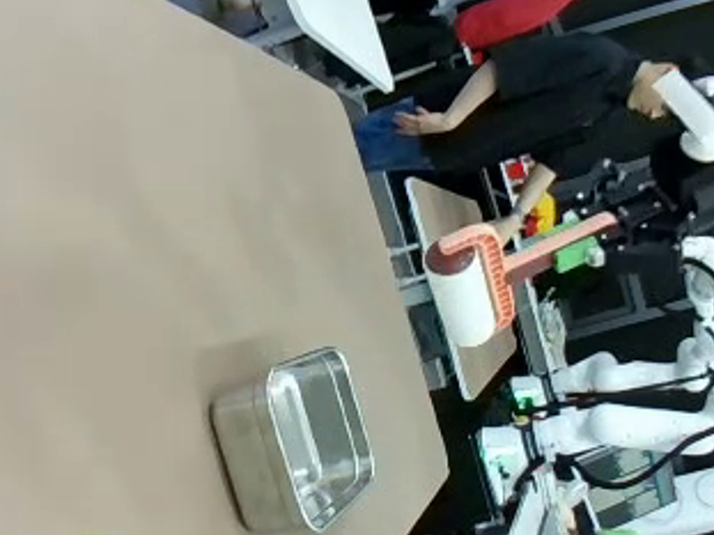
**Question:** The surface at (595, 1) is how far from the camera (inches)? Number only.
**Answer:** 165.3

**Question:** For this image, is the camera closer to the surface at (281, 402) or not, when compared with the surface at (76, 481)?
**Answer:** no

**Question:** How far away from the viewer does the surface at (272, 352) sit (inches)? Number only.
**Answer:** 28.7

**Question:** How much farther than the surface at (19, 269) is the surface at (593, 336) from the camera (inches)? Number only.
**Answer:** 154.6

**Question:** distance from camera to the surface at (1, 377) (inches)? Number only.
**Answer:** 15.9

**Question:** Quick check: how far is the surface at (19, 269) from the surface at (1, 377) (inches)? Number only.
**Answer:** 2.7

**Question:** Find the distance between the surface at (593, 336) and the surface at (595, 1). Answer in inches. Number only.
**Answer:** 71.1

